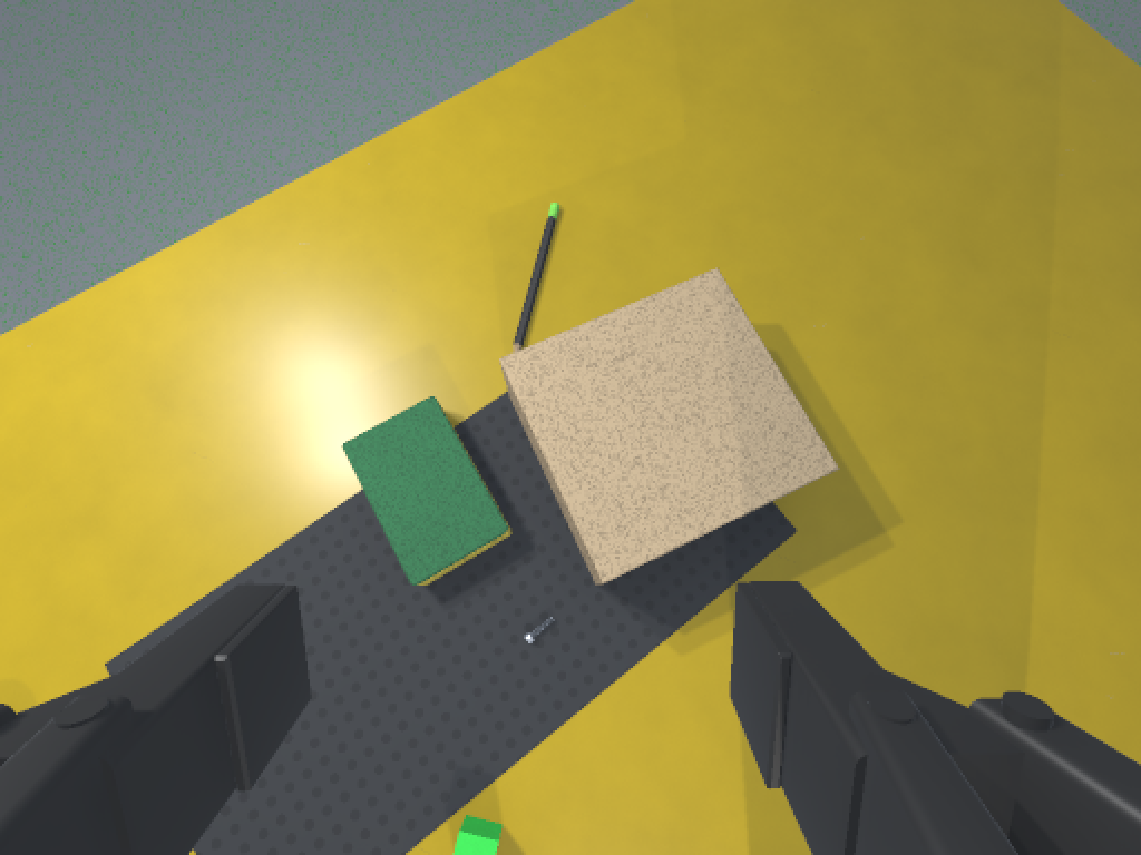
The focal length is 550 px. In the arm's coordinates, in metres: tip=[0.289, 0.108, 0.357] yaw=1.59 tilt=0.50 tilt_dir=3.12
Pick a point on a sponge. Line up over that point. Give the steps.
Sponge: pixel (426, 490)
Where the gripper would land: (550, 600)
Offset right in the image ≈ -0.079 m
Offset up in the image ≈ 0.070 m
Image right, in the arm's axes = (cos(yaw), sin(yaw)) = (cos(1.59), sin(1.59)) = (-0.019, 1.000)
Image up, in the arm's axes = (-sin(yaw), cos(yaw)) = (-1.000, -0.019)
Move = offset right × image right + offset up × image up = -0.079 × (-0.019, 1.000) + 0.070 × (-1.000, -0.019) = (-0.068, -0.080) m
New position = tip + move = (0.289, 0.108) + (-0.068, -0.080) = (0.221, 0.028) m
Distance to move = √((-0.068)² + (-0.080)²) = 0.105 m
Lined up before the move (within 0.02 m)? 0.105 ≥ 0.02, so no
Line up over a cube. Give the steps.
Cube: pixel (478, 838)
Where the gripper would land: (550, 600)
Offset right in the image ≈ -0.039 m
Offset up in the image ≈ -0.126 m
Image right, in the arm's axes = (cos(yaw), sin(yaw)) = (cos(1.59), sin(1.59)) = (-0.019, 1.000)
Image up, in the arm's axes = (-sin(yaw), cos(yaw)) = (-1.000, -0.019)
Move = offset right × image right + offset up × image up = -0.039 × (-0.019, 1.000) + (-0.126) × (-1.000, -0.019) = (0.127, -0.037) m
New position = tip + move = (0.289, 0.108) + (0.127, -0.037) = (0.416, 0.071) m
Distance to move = √(0.127² + (-0.037)²) = 0.132 m
Lined up before the move (within 0.02 m)? 0.132 ≥ 0.02, so no
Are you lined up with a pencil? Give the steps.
Pencil: pixel (535, 277)
Where the gripper would land: (550, 600)
Offset right in the image ≈ -0.010 m
Offset up in the image ≈ 0.238 m
Image right, in the arm's axes = (cos(yaw), sin(yaw)) = (cos(1.59), sin(1.59)) = (-0.019, 1.000)
Image up, in the arm's axes = (-sin(yaw), cos(yaw)) = (-1.000, -0.019)
Move = offset right × image right + offset up × image up = -0.010 × (-0.019, 1.000) + 0.238 × (-1.000, -0.019) = (-0.238, -0.015) m
New position = tip + move = (0.289, 0.108) + (-0.238, -0.015) = (0.051, 0.093) m
Distance to move = √((-0.238)² + (-0.015)²) = 0.238 m
Lined up (within 0.02 m)? 0.238 ≥ 0.02, so no
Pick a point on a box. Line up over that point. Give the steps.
Box: pixel (662, 424)
Where the gripper would land: (550, 600)
Offset right in the image ≈ 0.068 m
Offset up in the image ≈ 0.100 m
Image right, in the arm's axes = (cos(yaw), sin(yaw)) = (cos(1.59), sin(1.59)) = (-0.019, 1.000)
Image up, in the arm's axes = (-sin(yaw), cos(yaw)) = (-1.000, -0.019)
Move = offset right × image right + offset up × image up = 0.068 × (-0.019, 1.000) + 0.100 × (-1.000, -0.019) = (-0.101, 0.066) m
New position = tip + move = (0.289, 0.108) + (-0.101, 0.066) = (0.188, 0.174) m
Distance to move = √((-0.101)² + 0.066²) = 0.121 m
Lined up before the move (within 0.02 m)? 0.121 ≥ 0.02, so no
